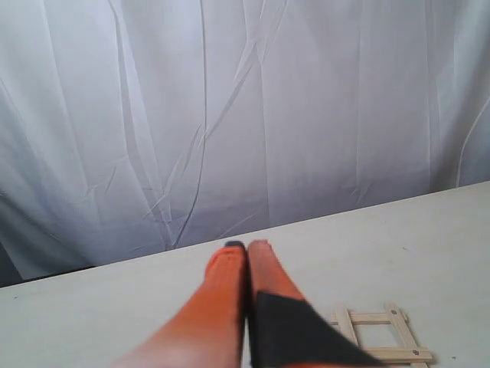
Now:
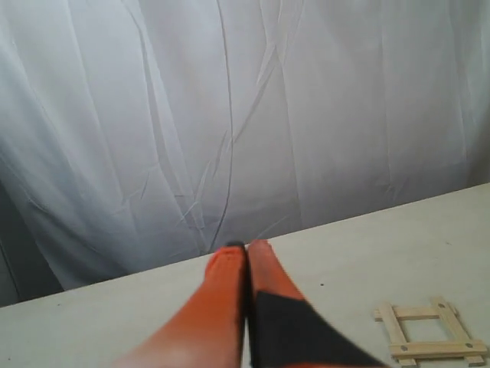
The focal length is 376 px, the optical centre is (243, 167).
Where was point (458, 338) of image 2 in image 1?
[406, 345]
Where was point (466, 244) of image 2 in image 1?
[422, 251]
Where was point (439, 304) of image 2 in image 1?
[391, 310]
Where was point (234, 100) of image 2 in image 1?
[209, 95]
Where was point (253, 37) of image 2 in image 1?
[231, 34]
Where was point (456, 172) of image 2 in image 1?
[419, 178]
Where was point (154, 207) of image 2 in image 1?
[120, 199]
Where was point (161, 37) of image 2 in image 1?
[136, 27]
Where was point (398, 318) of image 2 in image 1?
[353, 323]
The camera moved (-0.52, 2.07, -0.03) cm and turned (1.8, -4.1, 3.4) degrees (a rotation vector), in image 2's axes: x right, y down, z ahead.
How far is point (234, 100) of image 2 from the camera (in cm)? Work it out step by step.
In image 1: (209, 95)
Lens distortion: small
Corrected for the turn = (209, 95) rotated by (-1.8, 4.1, -3.4) degrees = (232, 109)
Disparity in y = 109 - 100 = 9 px, too small to triangulate
Depth by eye ~ 82.4 cm
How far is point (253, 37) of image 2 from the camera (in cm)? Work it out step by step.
In image 1: (231, 34)
Lens distortion: small
Corrected for the turn = (231, 34) rotated by (-1.8, 4.1, -3.4) degrees = (250, 47)
Disparity in y = 47 - 37 = 10 px
Pixels from centre = 47 - 167 = -120 px
Depth = (focal length * move down - pixels from centre * move ahead) / disparity = (376 * 2.07 - (-120) * (-0.03)) / 10 = (778.32 - 3.6) / 10 = 774.72 / 10 = 77.5 cm
